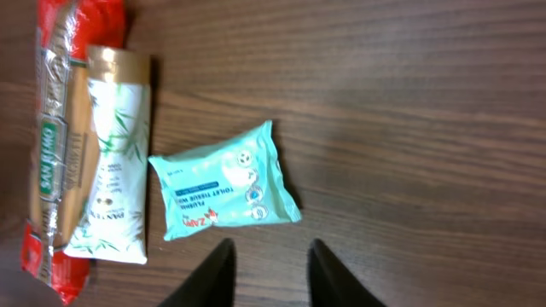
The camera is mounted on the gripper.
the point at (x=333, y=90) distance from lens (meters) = 0.21
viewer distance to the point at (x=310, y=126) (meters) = 0.22
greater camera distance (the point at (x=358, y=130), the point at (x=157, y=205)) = point at (x=157, y=205)
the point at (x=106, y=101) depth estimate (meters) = 0.22
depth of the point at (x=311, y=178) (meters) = 0.23
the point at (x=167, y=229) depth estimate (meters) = 0.26
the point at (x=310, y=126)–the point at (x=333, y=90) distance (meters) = 0.03
